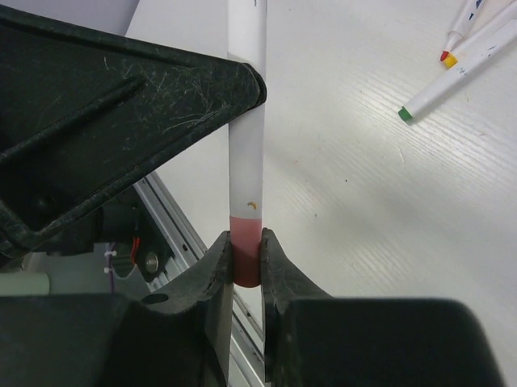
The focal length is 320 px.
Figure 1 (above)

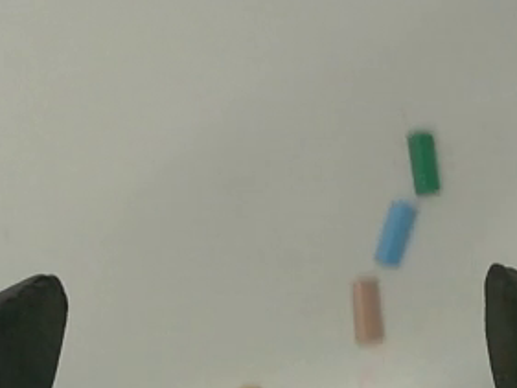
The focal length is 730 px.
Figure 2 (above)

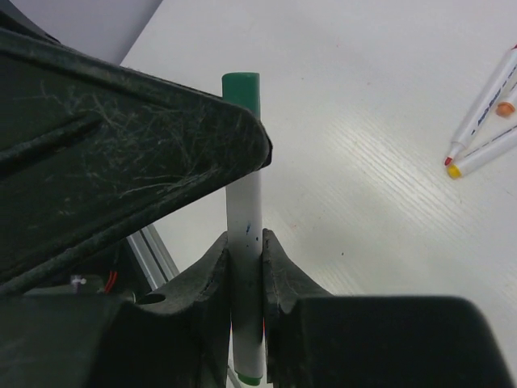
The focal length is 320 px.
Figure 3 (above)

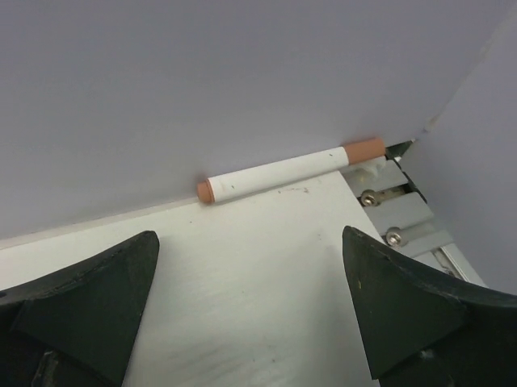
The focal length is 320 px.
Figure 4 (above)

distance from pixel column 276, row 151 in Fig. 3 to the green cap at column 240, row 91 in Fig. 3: 26.8 cm.
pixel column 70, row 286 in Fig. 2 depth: 42.0 cm.
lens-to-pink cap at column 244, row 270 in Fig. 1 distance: 12.8 cm.
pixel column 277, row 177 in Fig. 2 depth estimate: 38.1 cm.
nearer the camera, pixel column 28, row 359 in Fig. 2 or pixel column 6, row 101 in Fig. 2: Pixel column 28, row 359 in Fig. 2.
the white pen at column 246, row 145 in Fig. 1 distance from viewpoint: 11.3 cm.
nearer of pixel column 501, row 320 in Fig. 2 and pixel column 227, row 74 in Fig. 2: Pixel column 501, row 320 in Fig. 2.
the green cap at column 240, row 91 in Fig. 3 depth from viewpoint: 9.8 cm.
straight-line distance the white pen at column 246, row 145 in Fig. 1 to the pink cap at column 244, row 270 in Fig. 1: 5.0 cm.
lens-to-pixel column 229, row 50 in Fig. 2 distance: 40.8 cm.
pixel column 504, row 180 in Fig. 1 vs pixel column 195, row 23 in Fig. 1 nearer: Pixel column 504, row 180 in Fig. 1.
